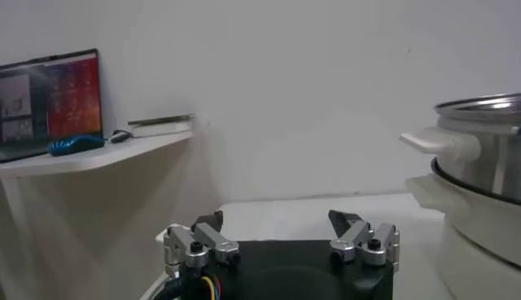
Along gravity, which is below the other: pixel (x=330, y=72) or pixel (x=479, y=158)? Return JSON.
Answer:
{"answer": "pixel (x=479, y=158)"}
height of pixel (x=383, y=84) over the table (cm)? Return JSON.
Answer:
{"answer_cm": 26}
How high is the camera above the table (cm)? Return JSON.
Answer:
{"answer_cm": 27}
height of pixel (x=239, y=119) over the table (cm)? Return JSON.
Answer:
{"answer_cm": 22}
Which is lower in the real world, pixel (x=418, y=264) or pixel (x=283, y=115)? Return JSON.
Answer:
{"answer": "pixel (x=418, y=264)"}
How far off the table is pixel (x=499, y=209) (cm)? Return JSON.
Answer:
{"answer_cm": 15}
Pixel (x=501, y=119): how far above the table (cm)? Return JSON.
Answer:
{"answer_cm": 22}
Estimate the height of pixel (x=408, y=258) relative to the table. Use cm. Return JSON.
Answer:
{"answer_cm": 0}
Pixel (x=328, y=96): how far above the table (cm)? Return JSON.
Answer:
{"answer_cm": 25}
